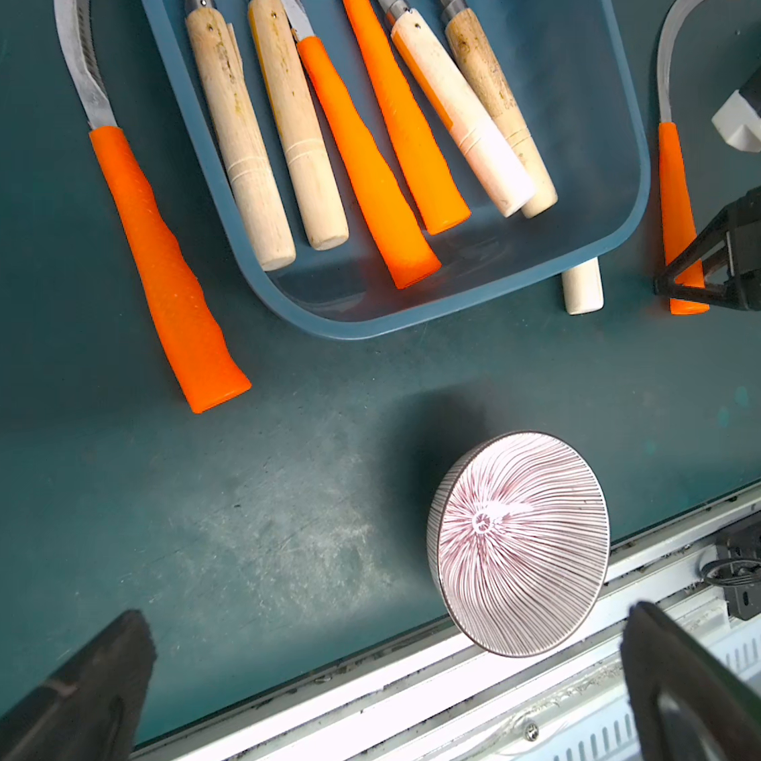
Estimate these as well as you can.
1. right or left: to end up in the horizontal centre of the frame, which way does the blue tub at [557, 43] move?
Left.
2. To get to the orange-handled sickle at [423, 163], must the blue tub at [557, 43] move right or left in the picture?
Left.
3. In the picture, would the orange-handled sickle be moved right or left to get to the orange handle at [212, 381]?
Left.
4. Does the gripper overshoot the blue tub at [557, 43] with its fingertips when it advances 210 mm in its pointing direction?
No.
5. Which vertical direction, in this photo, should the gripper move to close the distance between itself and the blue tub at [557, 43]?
Up.
